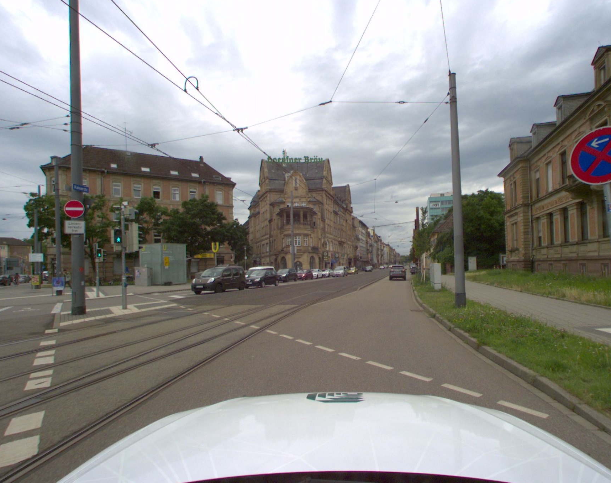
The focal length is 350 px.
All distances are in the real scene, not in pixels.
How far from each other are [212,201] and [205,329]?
168 feet

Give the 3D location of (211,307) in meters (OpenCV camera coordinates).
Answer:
(-3.75, 2.63, 13.98)

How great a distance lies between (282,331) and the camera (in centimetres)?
803

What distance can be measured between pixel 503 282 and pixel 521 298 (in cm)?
753

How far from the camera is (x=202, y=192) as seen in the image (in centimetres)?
5704

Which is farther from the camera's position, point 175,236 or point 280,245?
point 280,245

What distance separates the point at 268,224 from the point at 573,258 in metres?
62.3

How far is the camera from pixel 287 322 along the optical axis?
9267 mm

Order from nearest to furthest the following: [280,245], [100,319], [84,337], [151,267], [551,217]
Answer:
[84,337], [100,319], [551,217], [151,267], [280,245]

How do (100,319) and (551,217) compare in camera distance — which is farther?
(551,217)

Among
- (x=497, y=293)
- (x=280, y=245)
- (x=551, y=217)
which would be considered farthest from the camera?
(x=280, y=245)

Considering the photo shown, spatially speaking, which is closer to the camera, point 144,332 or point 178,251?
point 144,332

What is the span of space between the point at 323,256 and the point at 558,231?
169 feet

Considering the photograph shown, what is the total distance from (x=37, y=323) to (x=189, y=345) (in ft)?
22.4

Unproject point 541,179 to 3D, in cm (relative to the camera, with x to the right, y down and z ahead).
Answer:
(2020, -521, 2855)

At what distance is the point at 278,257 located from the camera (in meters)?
69.6

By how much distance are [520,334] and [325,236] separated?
71.9 metres

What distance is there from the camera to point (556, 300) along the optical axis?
11.4 meters

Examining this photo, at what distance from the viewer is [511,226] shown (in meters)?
34.6

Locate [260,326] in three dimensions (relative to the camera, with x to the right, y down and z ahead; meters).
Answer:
(-1.13, 2.16, 8.78)

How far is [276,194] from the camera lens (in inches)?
3109

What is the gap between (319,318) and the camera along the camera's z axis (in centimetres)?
988

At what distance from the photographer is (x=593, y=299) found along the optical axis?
32.9 ft
